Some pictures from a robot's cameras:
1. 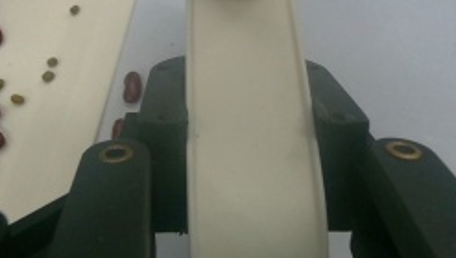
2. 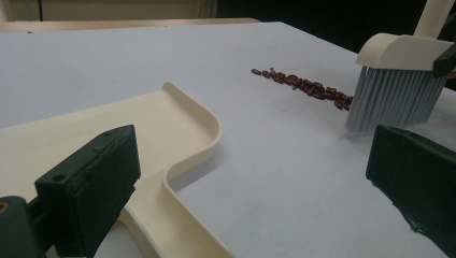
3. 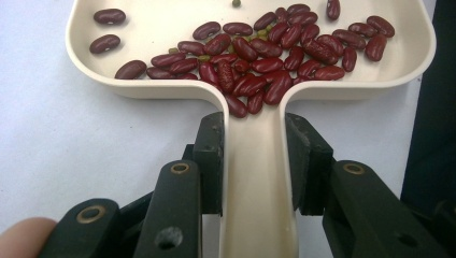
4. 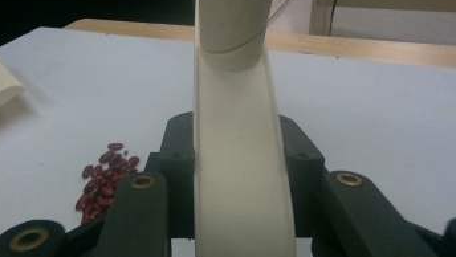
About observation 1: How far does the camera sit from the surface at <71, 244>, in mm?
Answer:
55 millimetres, roughly.
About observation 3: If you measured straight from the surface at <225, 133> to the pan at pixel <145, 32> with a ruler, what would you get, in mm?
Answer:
Roughly 79 millimetres.
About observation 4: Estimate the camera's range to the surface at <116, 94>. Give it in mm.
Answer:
It's 363 millimetres away.
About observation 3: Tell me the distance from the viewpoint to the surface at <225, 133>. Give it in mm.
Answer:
Roughly 88 millimetres.
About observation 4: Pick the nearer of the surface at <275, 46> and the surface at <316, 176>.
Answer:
The closer one is the surface at <316, 176>.
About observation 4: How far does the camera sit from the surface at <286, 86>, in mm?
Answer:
About 342 millimetres.
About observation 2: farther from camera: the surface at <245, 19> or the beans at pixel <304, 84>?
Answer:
Farther: the surface at <245, 19>
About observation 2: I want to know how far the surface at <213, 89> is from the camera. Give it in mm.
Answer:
About 275 millimetres.
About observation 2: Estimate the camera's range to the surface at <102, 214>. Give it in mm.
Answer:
The surface at <102, 214> sits about 65 millimetres away.
